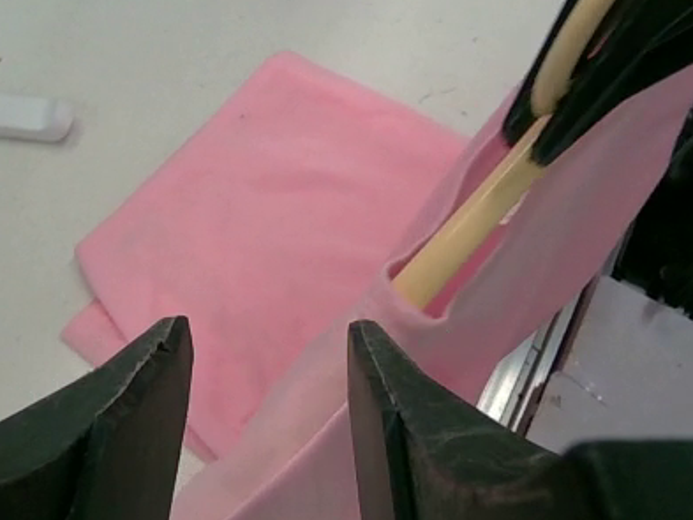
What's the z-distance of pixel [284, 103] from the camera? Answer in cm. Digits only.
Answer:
58.7
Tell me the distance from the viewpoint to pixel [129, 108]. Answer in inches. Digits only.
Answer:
22.5
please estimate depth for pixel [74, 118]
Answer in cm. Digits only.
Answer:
56.0
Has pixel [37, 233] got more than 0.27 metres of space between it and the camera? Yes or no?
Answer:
Yes
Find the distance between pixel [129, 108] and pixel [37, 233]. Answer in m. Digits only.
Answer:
0.132
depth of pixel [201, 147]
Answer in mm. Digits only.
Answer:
562
